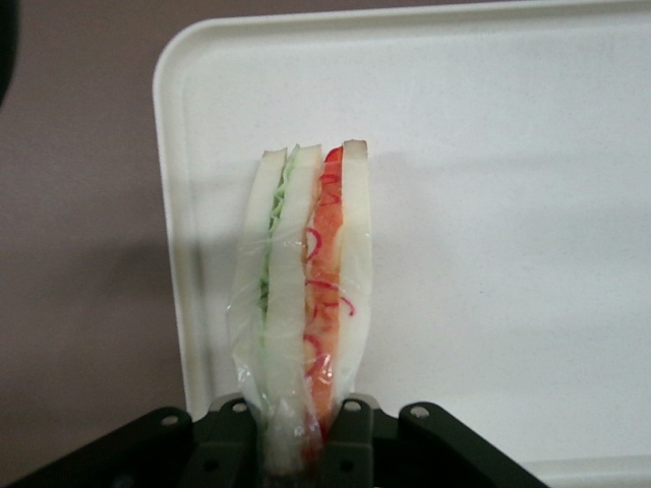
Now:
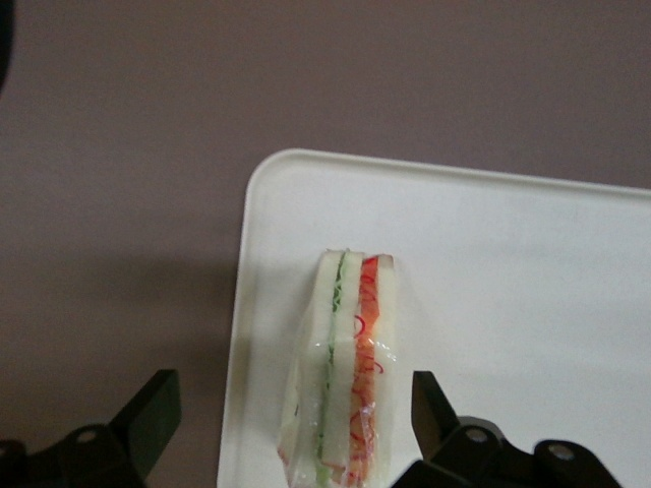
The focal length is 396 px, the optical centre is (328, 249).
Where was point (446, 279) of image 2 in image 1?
[443, 169]
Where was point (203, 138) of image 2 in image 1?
[81, 32]
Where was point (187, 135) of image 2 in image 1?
[57, 31]
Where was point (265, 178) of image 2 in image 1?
[176, 72]
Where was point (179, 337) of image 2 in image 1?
[111, 305]
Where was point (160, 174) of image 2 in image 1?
[33, 93]
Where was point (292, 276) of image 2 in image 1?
[239, 200]
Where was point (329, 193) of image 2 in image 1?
[266, 79]
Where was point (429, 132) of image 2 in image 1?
out of view
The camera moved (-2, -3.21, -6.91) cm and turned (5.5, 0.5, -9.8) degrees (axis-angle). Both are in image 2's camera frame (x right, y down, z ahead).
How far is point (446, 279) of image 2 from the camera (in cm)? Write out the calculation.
In image 1: (443, 169)
Lens distortion: small
With the camera's turn undone = (443, 169) rotated by (-5.5, -0.5, 9.8) degrees = (446, 228)
Parallax in y = 228 - 279 = -51 px
Pixels from centre = 228 - 249 = -21 px
Depth = (focal length × move down - pixels from centre × move ahead) / parallax = (396 × (-3.21) - (-21) × (-6.91)) / (-51) = (-1271.16 - 145.11) / (-51) = -1416.27 / (-51) = 27.8 cm
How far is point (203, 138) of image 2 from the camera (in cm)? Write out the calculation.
In image 1: (81, 32)
Lens distortion: small
With the camera's turn undone = (81, 32) rotated by (-5.5, -0.5, 9.8) degrees = (124, 41)
Parallax in y = 41 - 138 = -97 px
Pixels from centre = 41 - 249 = -208 px
Depth = (focal length × move down - pixels from centre × move ahead) / parallax = (396 × (-3.21) - (-208) × (-6.91)) / (-97) = (-1271.16 - 1437.28) / (-97) = -2708.44 / (-97) = 27.9 cm
